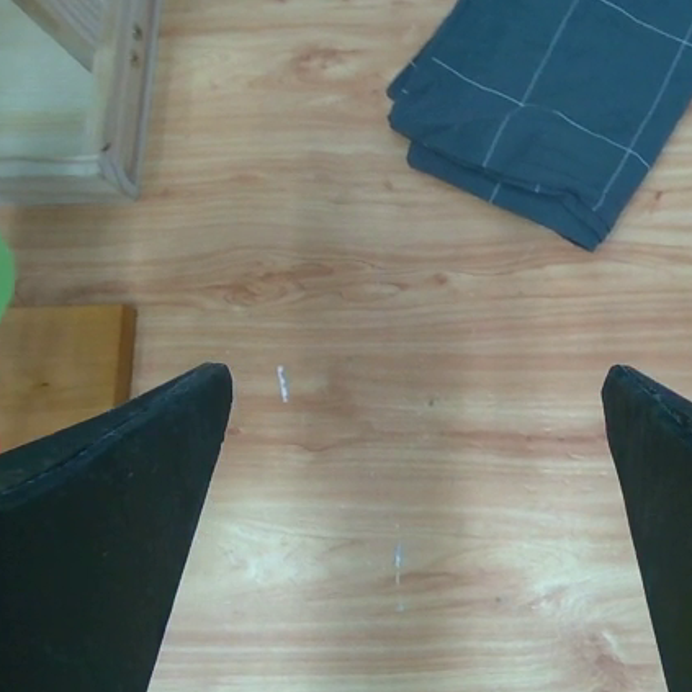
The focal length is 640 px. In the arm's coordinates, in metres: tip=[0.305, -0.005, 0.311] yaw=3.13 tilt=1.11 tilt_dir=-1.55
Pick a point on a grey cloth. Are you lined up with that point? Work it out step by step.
Grey cloth: pixel (550, 90)
Spot straight below the gripper: (462, 433)
Error right in the picture ≈ 0.066 m
Error up in the picture ≈ 0.243 m
Picture right, in the arm's axes = (cos(yaw), sin(yaw)) = (cos(3.13), sin(3.13)) = (-1.000, 0.012)
Picture up, in the arm's axes = (-sin(yaw), cos(yaw)) = (-0.012, -1.000)
Move = error right × picture right + error up × picture up = 0.066 × (-1.000, 0.012) + 0.243 × (-0.012, -1.000) = (-0.069, -0.242) m
New position = tip + move = (0.305, -0.005) + (-0.069, -0.242) = (0.236, -0.247) m
Distance to move = √((-0.069)² + (-0.242)²) = 0.252 m
Lined up (within 0.02 m)? 0.252 ≥ 0.02, so no
